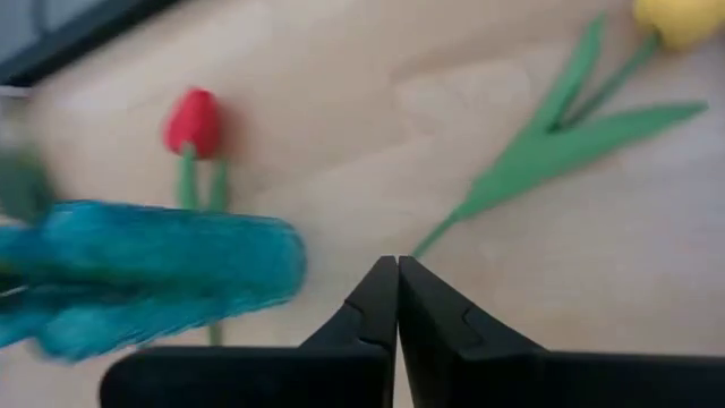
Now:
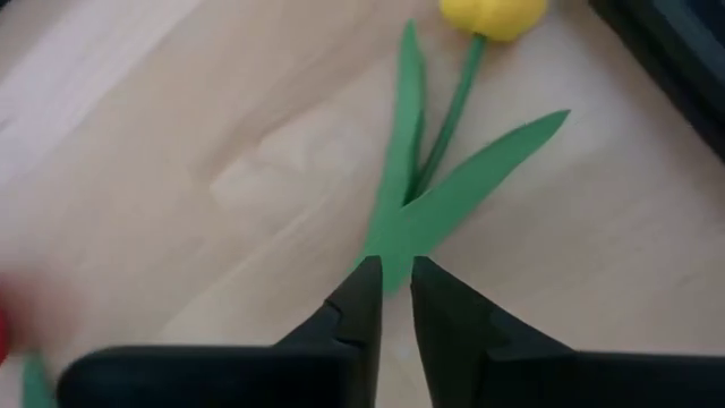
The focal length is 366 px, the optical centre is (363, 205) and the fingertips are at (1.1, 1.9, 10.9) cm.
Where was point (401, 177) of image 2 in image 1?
[546, 120]
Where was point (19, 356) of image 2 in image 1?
[217, 160]
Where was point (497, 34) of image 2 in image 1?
[672, 38]
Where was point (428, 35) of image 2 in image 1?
[611, 30]
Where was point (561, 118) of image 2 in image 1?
[696, 107]
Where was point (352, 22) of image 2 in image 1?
[554, 5]
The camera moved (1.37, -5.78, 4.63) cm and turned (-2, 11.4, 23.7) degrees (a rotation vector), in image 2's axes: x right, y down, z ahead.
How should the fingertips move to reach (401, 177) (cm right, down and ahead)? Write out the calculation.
Same point in image 1: (546, 120)
Lens distortion: small
Corrected for the turn = (546, 120) rotated by (2, -11.4, -23.7) degrees = (418, 64)
Disparity in y = 64 - 177 = -113 px
Pixels from centre = 64 - 205 = -141 px
Depth = (focal length * move down - pixels from centre * move ahead) / disparity = (366 * (-5.78) - (-141) * 4.63) / (-113) = (-2115.48 - (-652.83)) / (-113) = -1462.65 / (-113) = 12.9 cm
Right of the camera = (x - centre x) * depth / focal length = (401 - 363) * 12.9 / 366 = 1.3 cm
Down from the camera = (y - centre y) * depth / focal length = (177 - 205) * 12.9 / 366 = -1.0 cm
From the fingertips = (right, down, depth) - fingertips = (1.3, -1.0, 12.9) - (1.1, 1.9, 10.9) = (0.2, -2.9, 2.0) cm
Is that point where the fingertips would close? no
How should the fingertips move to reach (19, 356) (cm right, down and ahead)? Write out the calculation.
Same point in image 1: (217, 160)
Lens distortion: small
Corrected for the turn = (217, 160) rotated by (2, -11.4, -23.7) degrees = (116, 227)
Disparity in y = 227 - 356 = -129 px
Pixels from centre = 227 - 205 = 22 px
Depth = (focal length * move down - pixels from centre * move ahead) / disparity = (366 * (-5.78) - 22 * 4.63) / (-129) = (-2115.48 - 101.86) / (-129) = -2217.34 / (-129) = 17.2 cm
Right of the camera ≈ -16.3 cm
Down from the camera ≈ 7.2 cm
From the fingertips = (right, down, depth) - fingertips = (-16.3, 7.2, 17.2) - (1.1, 1.9, 10.9) = (-17.4, 5.3, 6.3) cm
Is that point where the fingertips would close? no
